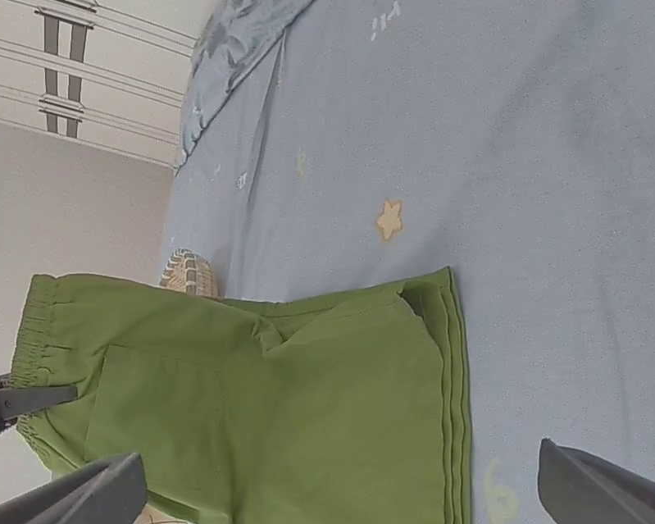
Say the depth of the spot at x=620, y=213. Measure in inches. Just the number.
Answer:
7.5
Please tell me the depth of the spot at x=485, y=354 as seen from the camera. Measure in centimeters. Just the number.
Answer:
24.9
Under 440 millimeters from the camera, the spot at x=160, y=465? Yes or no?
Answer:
yes
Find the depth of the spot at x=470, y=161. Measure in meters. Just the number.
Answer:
0.289
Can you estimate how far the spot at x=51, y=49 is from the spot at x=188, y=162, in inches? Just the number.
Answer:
38.0
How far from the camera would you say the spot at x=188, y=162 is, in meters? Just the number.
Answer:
1.332
